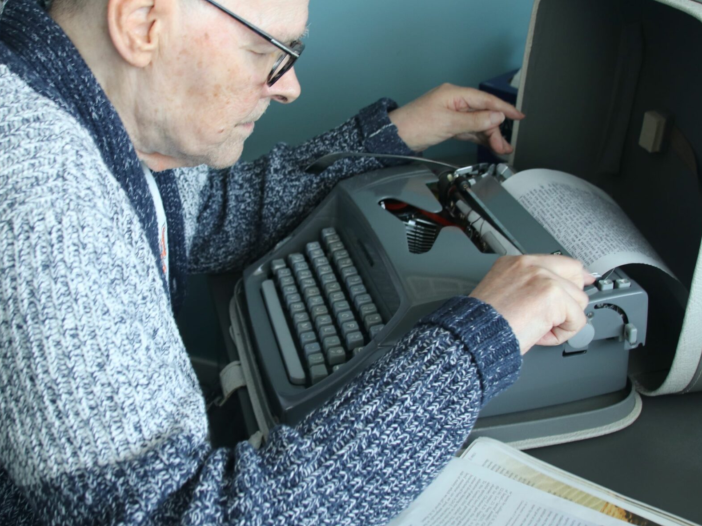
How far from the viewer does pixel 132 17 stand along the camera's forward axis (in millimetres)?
722

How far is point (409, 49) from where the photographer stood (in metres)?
1.53

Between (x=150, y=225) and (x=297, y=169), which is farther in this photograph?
(x=297, y=169)

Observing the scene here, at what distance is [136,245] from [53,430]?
0.56 feet

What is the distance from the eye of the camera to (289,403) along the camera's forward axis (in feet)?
2.72

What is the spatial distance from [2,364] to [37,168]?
0.52 feet

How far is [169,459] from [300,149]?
0.73 m

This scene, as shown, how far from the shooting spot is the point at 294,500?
0.63 m

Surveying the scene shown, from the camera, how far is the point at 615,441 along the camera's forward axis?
0.86m

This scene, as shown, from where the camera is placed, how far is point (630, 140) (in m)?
1.19

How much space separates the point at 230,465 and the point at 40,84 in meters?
0.40

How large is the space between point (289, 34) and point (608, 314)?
442mm

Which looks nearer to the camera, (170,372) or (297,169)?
(170,372)

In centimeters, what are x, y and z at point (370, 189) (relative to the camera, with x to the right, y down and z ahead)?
(3, -10, 109)

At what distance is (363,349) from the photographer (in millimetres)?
828

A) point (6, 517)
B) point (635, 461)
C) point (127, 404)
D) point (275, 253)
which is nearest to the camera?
point (127, 404)

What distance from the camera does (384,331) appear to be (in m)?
0.84

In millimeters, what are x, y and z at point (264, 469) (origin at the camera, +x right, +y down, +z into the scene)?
(-73, 174, 649)

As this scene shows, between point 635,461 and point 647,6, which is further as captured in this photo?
point 647,6

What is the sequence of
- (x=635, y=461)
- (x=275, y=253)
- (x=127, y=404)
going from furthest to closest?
(x=275, y=253) → (x=635, y=461) → (x=127, y=404)

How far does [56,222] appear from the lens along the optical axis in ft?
1.91

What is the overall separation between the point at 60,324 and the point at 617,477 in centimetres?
57

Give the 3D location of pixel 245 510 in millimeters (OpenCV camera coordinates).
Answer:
(-84, 195, 606)
